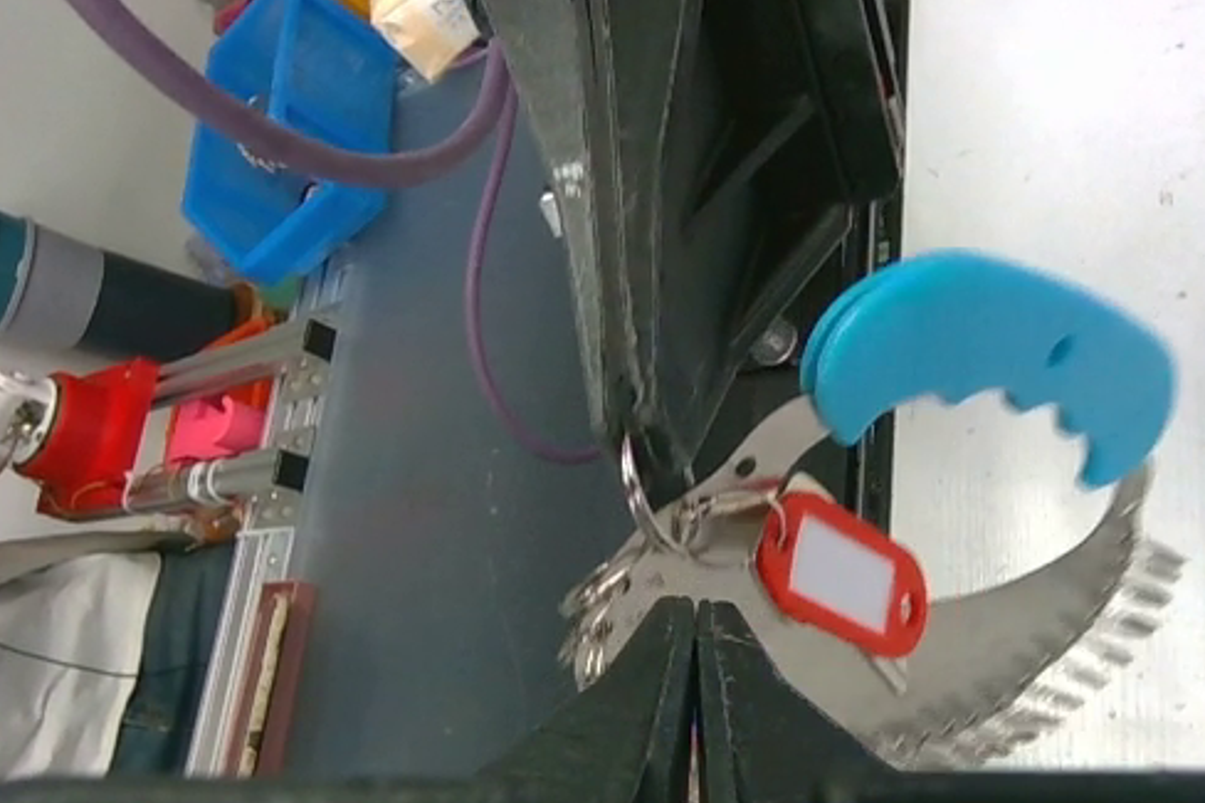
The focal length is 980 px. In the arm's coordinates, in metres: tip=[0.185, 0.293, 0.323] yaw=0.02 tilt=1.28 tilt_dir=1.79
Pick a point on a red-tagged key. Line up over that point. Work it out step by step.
Red-tagged key: at (835, 576)
Going straight down, the gripper lands at: (1124, 774)
Error right in the picture ~ 0.010 m (measured parallel to the ground, though from here the point appears left of the landing spot)
Error up in the picture ~ 0.013 m
Picture right, in the arm's axes = (cos(yaw), sin(yaw)) = (cos(0.02), sin(0.02)) = (1.000, 0.020)
Picture up, in the arm's axes = (-sin(yaw), cos(yaw)) = (-0.020, 1.000)
Move = error right * picture right + error up * picture up = 0.010 * (1.000, 0.020) + 0.013 * (-0.020, 1.000) = (0.010, 0.013) m
Goal = tip + move = (0.185, 0.293) + (0.010, 0.013) = (0.195, 0.306) m
Distance to move = sqrt(0.010**2 + 0.013**2) = 0.016 m
Lined up already (within 0.02 m)? 0.016 < 0.02, so yes
